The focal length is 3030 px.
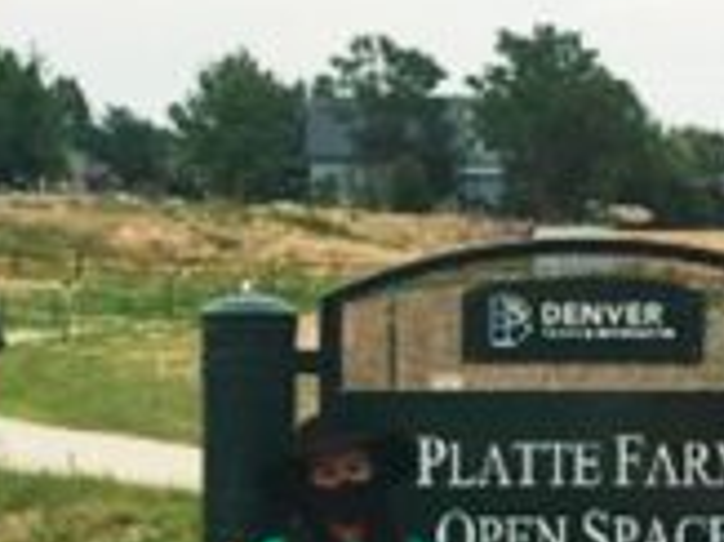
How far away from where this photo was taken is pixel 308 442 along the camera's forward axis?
6620 millimetres

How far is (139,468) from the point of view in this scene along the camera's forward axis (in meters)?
20.3

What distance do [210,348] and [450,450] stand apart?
1.96 feet

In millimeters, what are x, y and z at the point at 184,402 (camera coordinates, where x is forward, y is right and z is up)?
(27699, -1620, -1197)

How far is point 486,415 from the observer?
276 inches

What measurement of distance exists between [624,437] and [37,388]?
22.2 meters

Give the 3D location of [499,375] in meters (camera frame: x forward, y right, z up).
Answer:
(7.05, 0.32, -0.24)

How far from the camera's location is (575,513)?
277 inches

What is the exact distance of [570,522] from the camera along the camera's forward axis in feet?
23.0

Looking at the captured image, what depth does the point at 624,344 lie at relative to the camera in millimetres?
7035

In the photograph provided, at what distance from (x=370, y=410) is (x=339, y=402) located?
74mm

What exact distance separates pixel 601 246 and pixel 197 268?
65.6 metres

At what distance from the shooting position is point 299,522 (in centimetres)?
663

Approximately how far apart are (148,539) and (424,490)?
8844 mm

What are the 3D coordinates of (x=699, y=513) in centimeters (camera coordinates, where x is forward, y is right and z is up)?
(707, 77, -56)

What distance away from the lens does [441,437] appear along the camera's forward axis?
6.99m

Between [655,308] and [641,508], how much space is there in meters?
0.46

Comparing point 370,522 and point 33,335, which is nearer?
point 370,522

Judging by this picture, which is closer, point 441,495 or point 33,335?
point 441,495

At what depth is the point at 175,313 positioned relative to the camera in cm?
4927
